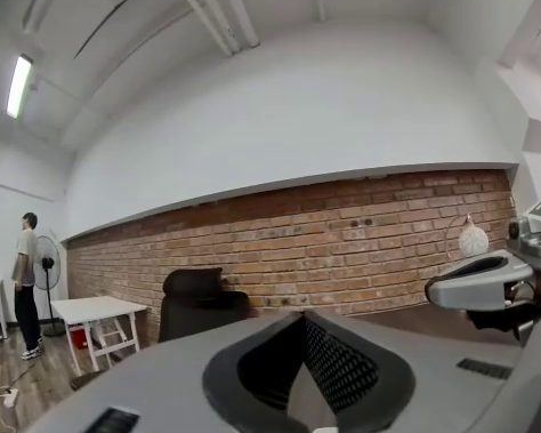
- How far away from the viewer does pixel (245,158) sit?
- 0.916 m.
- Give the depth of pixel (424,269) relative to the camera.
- 0.615 m.
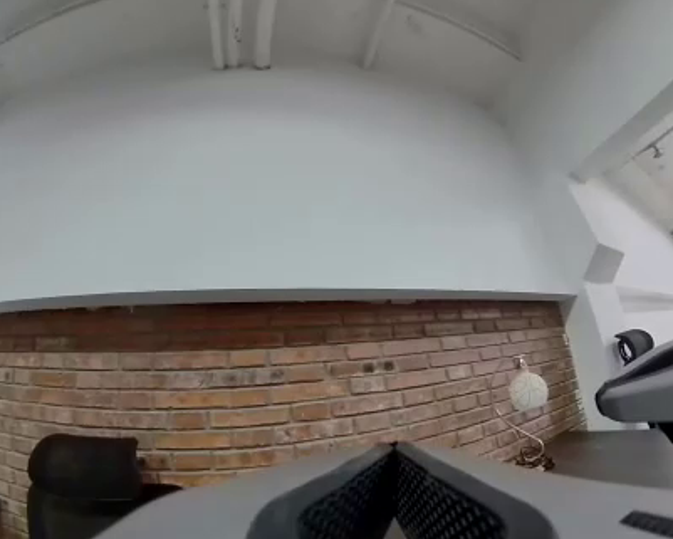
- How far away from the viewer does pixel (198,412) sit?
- 0.659 m.
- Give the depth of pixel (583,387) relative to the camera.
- 0.807 m.
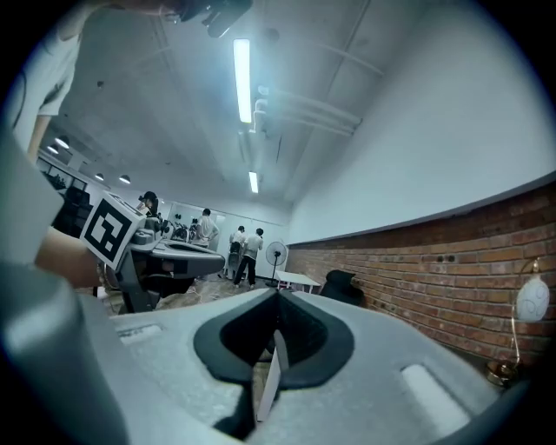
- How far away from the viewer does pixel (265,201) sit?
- 4.993 m.
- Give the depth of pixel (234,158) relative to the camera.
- 3.223 m.
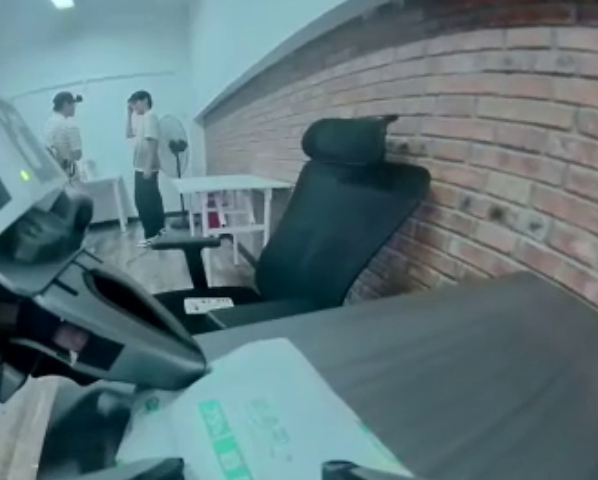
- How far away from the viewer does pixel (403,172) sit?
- 0.799 m.
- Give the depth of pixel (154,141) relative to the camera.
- 2.948 m.
